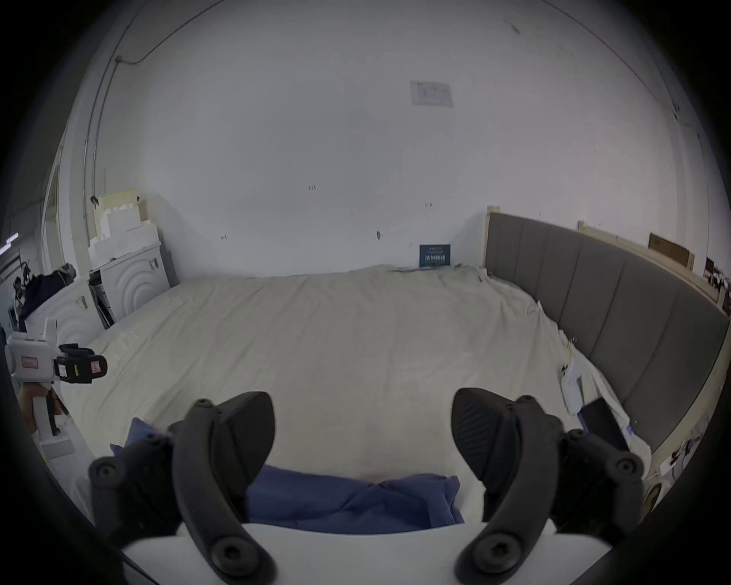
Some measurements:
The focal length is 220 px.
Distance of the spot at 304,143 relative to the spot at 308,273? [centimeters] No need to be exact. Tell me briefly.
Answer:
Best guess: 75 centimetres.
is the spot at 371,359 further away than 70 centimetres from cam
Answer:
no
Give me the range from the camera to the spot at 292,215. [centimeters] No need to be exact. Tell me briefly.
Answer:
The spot at 292,215 sits about 112 centimetres away.
